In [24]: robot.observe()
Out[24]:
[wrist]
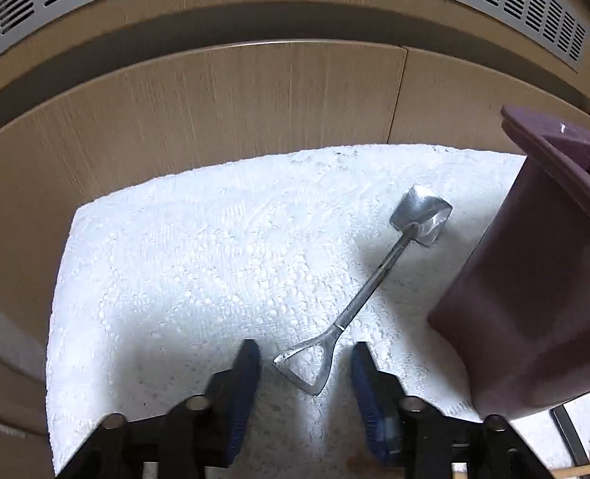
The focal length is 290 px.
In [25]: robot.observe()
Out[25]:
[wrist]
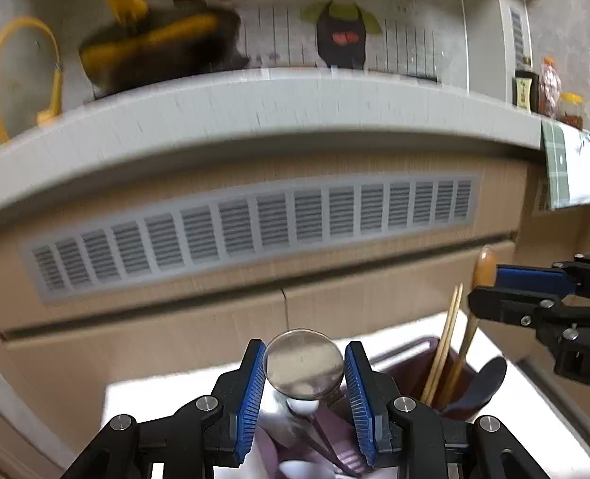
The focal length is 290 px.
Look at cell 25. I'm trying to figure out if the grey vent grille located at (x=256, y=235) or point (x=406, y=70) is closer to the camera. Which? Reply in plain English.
Comparing the grey vent grille located at (x=256, y=235) with point (x=406, y=70), the nearer to the camera is the grey vent grille located at (x=256, y=235).
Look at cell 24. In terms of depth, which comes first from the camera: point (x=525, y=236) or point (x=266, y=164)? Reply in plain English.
Looking at point (x=525, y=236) and point (x=266, y=164), what sits nearer the lens is point (x=525, y=236).
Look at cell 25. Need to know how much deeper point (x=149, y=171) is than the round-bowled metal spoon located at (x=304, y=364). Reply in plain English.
From the viewpoint, point (x=149, y=171) is farther than the round-bowled metal spoon located at (x=304, y=364) by approximately 12.7 cm.
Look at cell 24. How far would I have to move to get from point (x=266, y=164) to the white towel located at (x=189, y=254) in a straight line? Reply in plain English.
The Euclidean distance from point (x=266, y=164) to the white towel located at (x=189, y=254) measures 9.3 cm.
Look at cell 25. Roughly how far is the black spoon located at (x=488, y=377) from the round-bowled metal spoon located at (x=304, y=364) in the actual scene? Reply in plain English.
Measured in 3D, the distance from the black spoon located at (x=488, y=377) to the round-bowled metal spoon located at (x=304, y=364) is 16.7 cm.
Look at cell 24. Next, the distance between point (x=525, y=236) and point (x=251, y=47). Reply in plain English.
The distance separating point (x=525, y=236) and point (x=251, y=47) is roughly 18.1 cm.
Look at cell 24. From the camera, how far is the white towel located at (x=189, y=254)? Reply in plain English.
The z-distance from the camera to the white towel located at (x=189, y=254) is 15.5 cm.
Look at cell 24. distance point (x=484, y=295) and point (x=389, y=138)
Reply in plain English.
The estimated distance from point (x=389, y=138) to point (x=484, y=295) is 18.5 cm.
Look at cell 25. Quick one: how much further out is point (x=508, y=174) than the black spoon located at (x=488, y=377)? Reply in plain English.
Seen from the camera, point (x=508, y=174) lies further off than the black spoon located at (x=488, y=377) by about 19.3 cm.
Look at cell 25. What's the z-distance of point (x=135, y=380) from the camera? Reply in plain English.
Looking through the camera, point (x=135, y=380) is about 32.3 cm away.
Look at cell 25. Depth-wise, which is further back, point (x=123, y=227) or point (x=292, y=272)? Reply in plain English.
Between point (x=123, y=227) and point (x=292, y=272), the object deeper in the scene is point (x=292, y=272).
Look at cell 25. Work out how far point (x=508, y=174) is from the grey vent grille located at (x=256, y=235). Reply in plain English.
Between point (x=508, y=174) and the grey vent grille located at (x=256, y=235), the distance is 39.6 cm.
